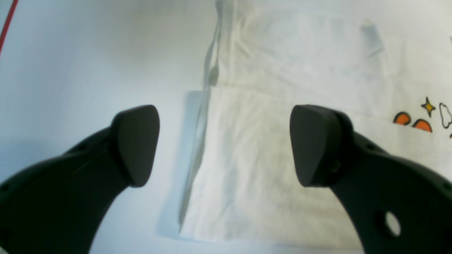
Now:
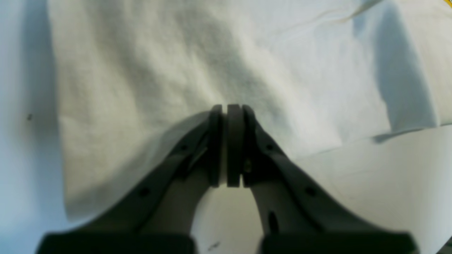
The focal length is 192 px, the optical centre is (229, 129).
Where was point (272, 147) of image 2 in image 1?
on the gripper
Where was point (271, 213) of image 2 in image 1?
on the gripper
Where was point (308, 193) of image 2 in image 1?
on the gripper
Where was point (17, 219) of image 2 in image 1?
out of view
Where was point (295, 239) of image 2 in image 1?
on the gripper
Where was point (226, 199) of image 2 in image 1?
out of view
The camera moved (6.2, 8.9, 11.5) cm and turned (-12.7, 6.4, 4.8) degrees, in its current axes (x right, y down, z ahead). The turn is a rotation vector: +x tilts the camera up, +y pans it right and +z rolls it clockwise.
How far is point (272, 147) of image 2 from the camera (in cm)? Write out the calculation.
Match in image 1: it moves with the camera, so can't triangulate
Depth: about 8.7 cm
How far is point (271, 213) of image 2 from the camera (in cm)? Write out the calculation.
Match in image 1: it moves with the camera, so can't triangulate
Depth: about 8.1 cm
